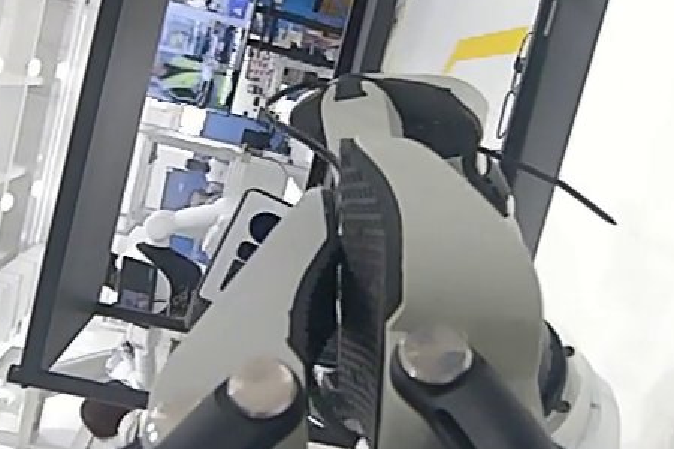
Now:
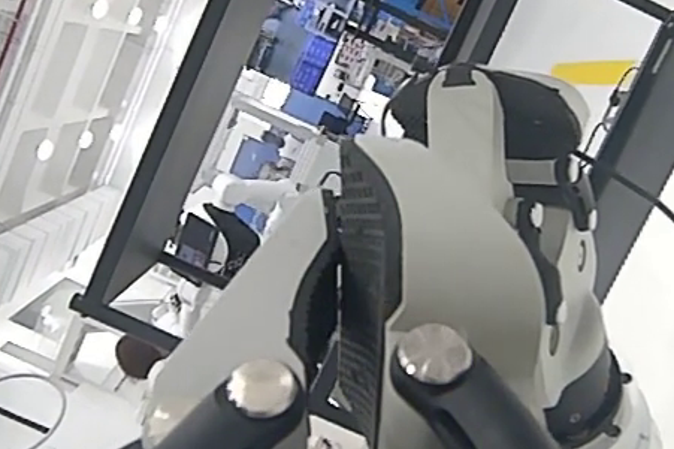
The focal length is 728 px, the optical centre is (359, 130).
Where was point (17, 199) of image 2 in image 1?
out of view
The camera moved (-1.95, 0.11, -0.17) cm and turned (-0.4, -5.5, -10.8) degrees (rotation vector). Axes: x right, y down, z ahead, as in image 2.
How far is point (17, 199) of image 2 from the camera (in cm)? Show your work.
In image 1: out of view, so can't triangulate
Estimated depth: about 507.2 cm
